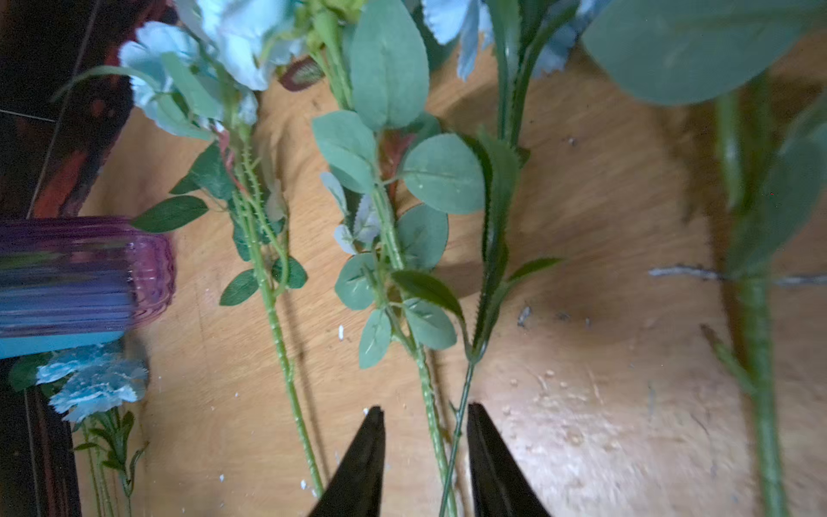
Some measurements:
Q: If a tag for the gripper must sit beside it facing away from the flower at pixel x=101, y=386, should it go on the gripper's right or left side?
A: right
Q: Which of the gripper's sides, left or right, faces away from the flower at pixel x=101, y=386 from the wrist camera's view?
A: right
